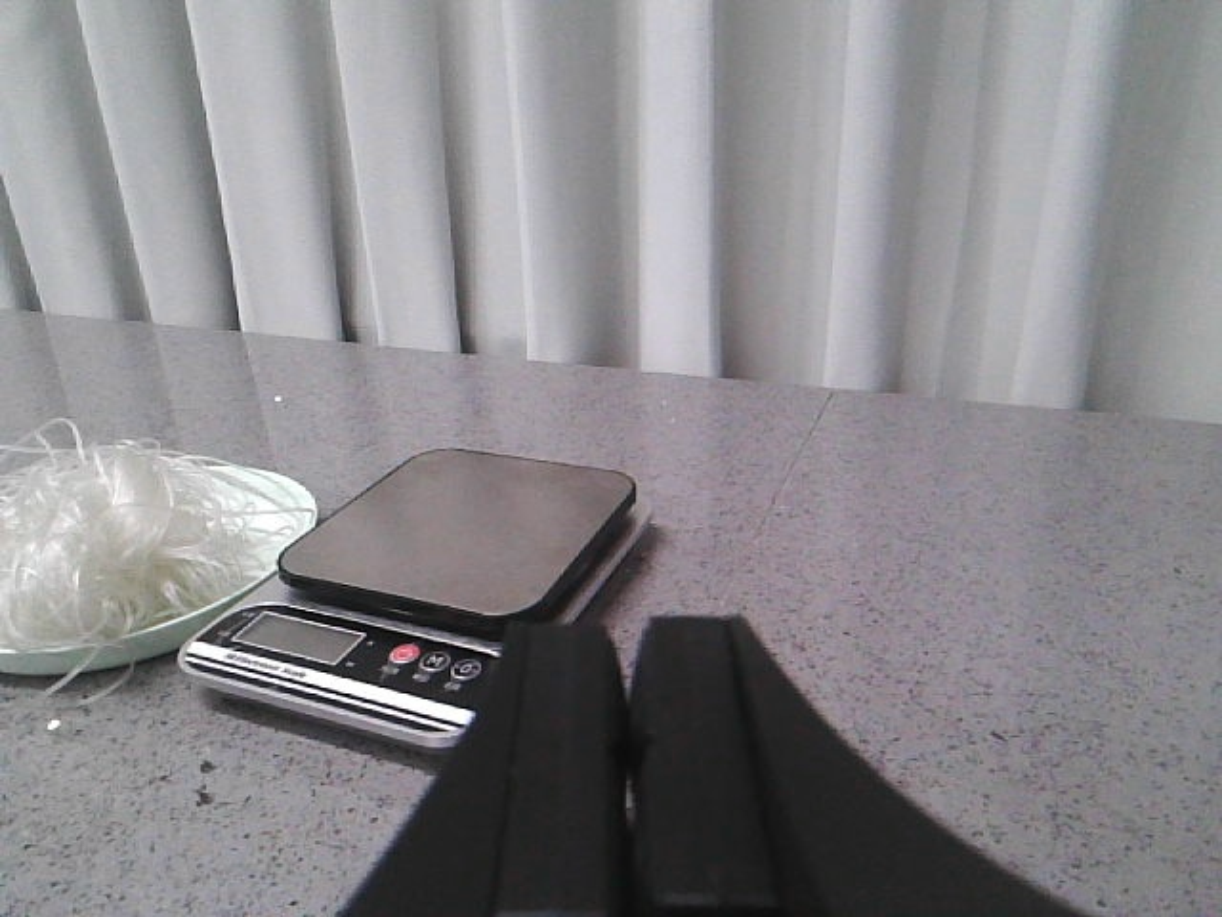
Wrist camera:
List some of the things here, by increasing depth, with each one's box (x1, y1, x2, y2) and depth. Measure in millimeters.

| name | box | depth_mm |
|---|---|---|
| white noodle bundle | [0, 418, 311, 650] | 405 |
| black digital scale | [178, 449, 649, 749] | 407 |
| light green plate | [0, 466, 317, 674] | 415 |
| white curtain | [0, 0, 1222, 420] | 634 |

